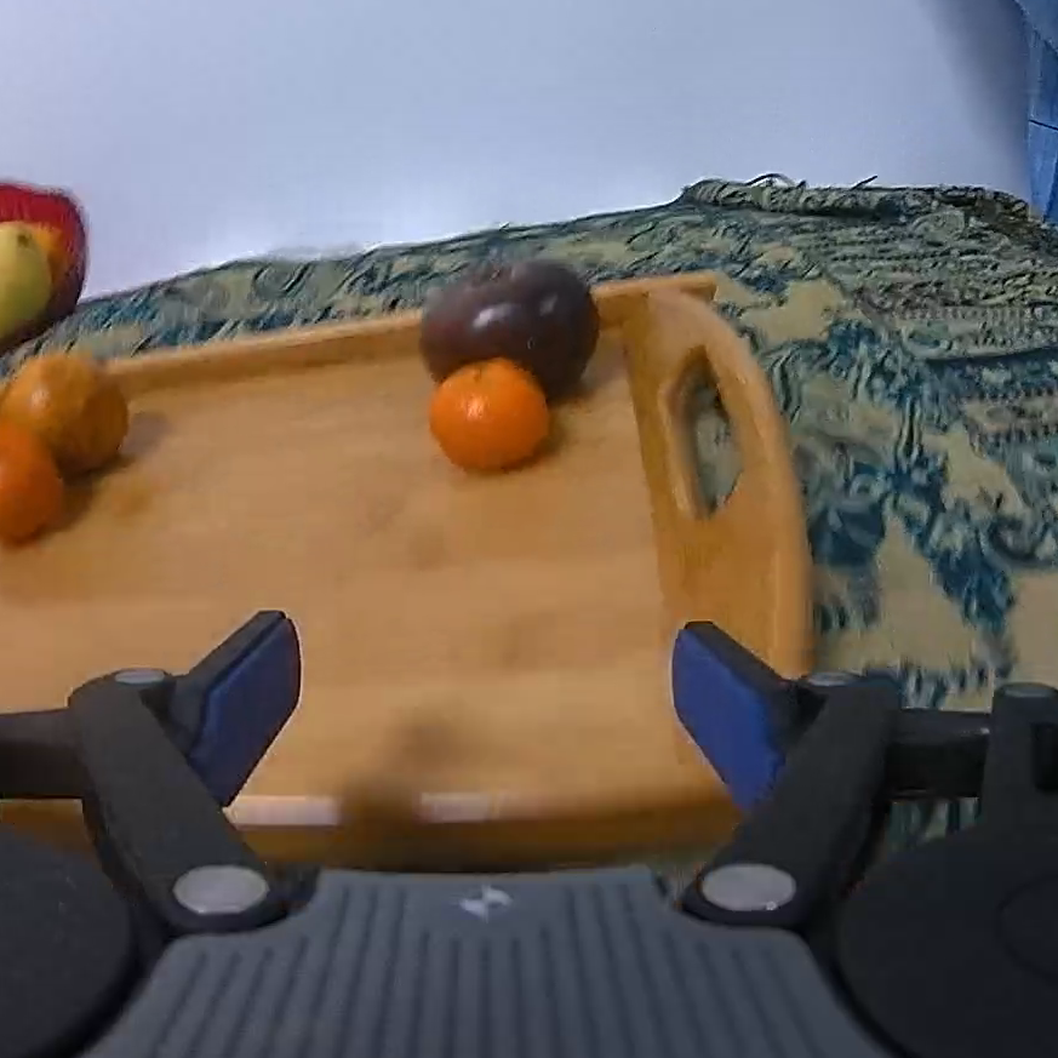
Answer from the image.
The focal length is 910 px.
Does a 2 cm opening suffice to grasp the small orange seen at (489, 409) across its width?
No.
Please tell me the depth of the small orange seen at (489, 409) as seen from the camera. In cm, please.
~28.2 cm.
Of the two, the wooden tray seen at (489, 627) and the dark purple fruit seen at (530, 315), which one is farther back?
The dark purple fruit.
